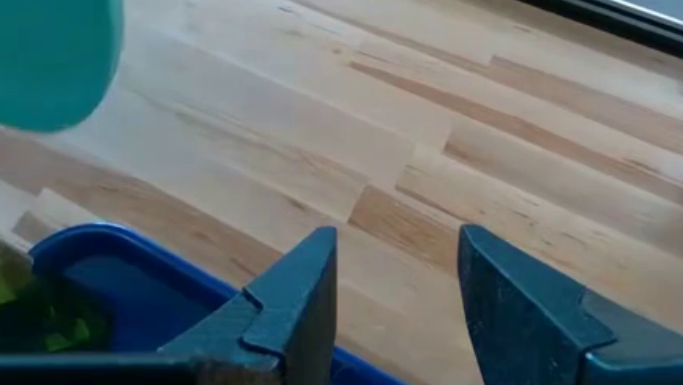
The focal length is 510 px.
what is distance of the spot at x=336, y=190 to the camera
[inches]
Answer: 17 in or so.
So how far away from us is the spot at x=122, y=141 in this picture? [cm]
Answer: It's about 46 cm away.
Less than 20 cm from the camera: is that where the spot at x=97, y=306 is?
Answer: no
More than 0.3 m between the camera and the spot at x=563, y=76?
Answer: yes
